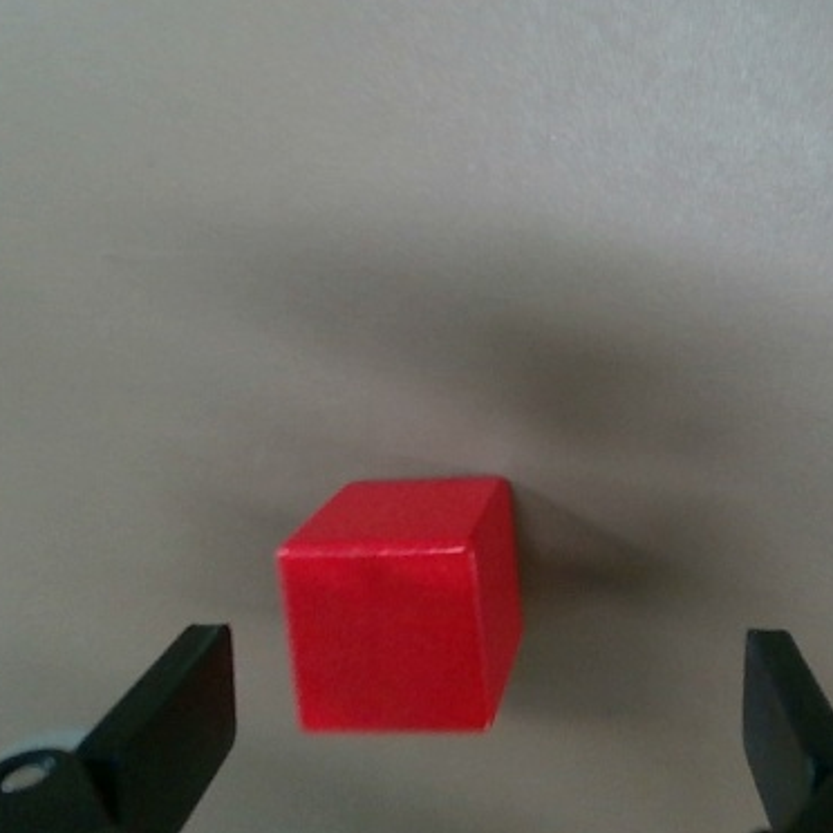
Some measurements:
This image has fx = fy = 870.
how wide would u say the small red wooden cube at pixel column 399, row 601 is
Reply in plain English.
Probably around 0.064m.
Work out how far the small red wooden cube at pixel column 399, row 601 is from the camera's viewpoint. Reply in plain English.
0.206m, roughly.
